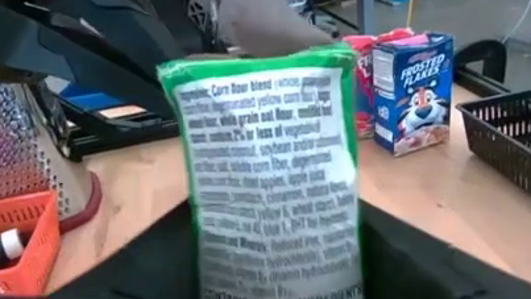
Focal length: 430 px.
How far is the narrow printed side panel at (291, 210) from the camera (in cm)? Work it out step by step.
Physical size ≈ 3.2 cm
Edges: (192, 216), (357, 207)
Apparent size = √((357 - 192)² + (216 - 207)²) = 165 px
Depth = focal length × physical size / apparent size = 430 × 3.2 / 165 = 8.3 cm
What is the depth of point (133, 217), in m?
0.458
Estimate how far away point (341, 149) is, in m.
0.080
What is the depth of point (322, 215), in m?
0.078
